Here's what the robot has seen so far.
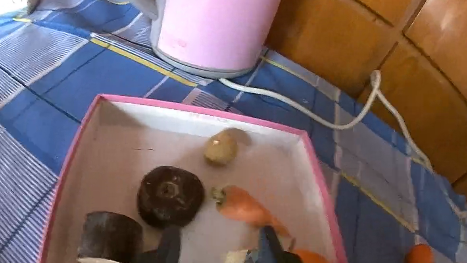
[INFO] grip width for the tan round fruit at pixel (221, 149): 2.8 cm
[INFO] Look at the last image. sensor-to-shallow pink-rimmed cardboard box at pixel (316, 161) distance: 20.2 cm
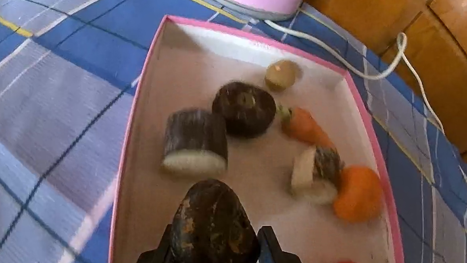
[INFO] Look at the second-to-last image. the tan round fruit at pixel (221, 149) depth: 18.8 cm
